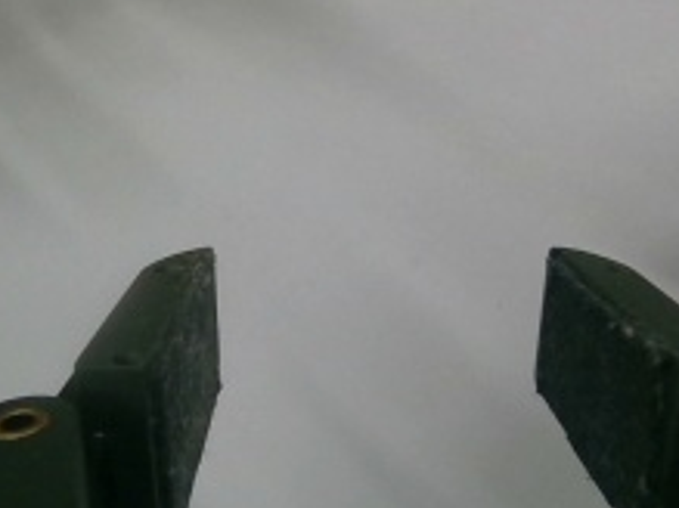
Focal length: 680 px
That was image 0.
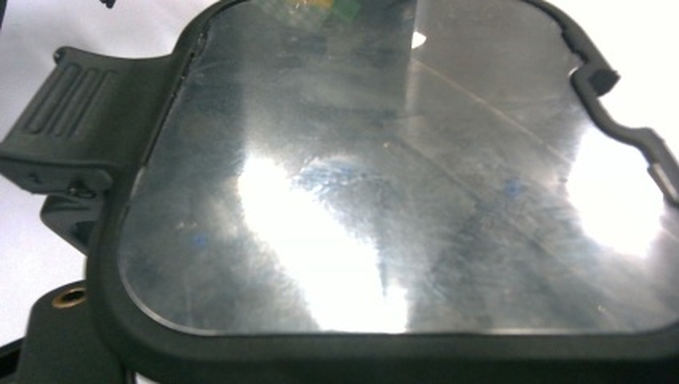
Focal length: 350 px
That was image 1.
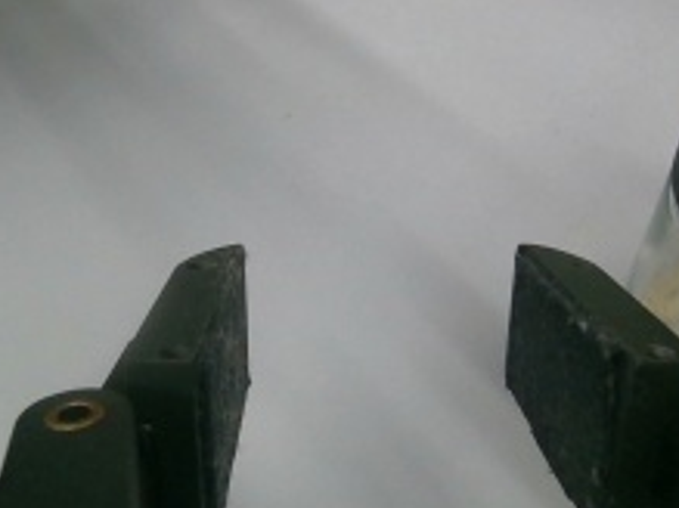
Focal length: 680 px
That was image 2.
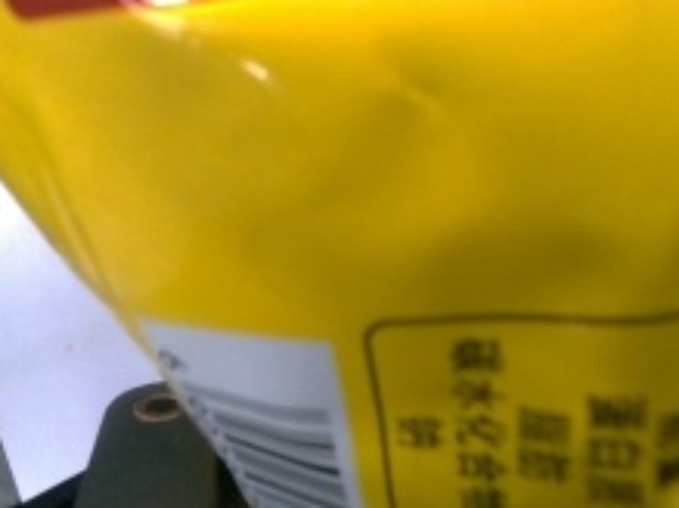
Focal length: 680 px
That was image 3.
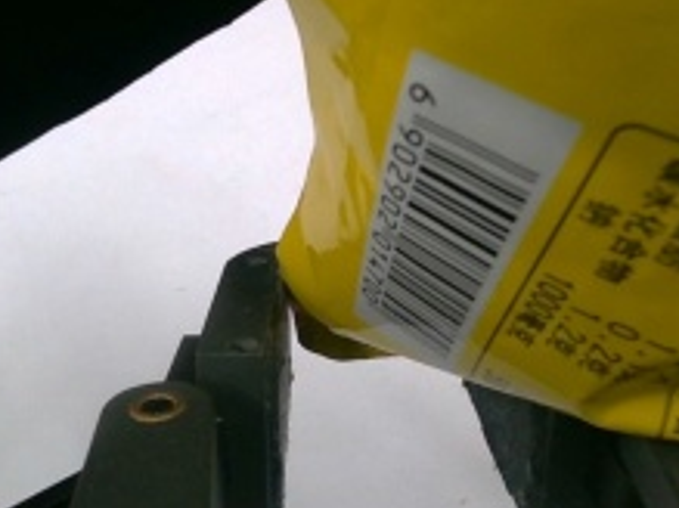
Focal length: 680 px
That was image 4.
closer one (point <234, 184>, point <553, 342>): point <553, 342>
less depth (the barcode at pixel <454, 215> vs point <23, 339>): the barcode at pixel <454, 215>
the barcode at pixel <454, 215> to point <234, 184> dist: 11.9 inches
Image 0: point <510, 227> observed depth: 8.1 inches
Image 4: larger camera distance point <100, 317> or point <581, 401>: point <100, 317>
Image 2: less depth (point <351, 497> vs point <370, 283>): point <351, 497>
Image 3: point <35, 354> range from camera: 9.7 inches
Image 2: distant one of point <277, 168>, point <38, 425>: point <277, 168>
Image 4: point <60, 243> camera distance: 13.9 inches
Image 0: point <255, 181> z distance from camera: 8.9 inches
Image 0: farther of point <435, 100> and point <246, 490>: point <435, 100>
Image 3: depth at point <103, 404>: 8.8 inches
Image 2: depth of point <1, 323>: 8.2 inches
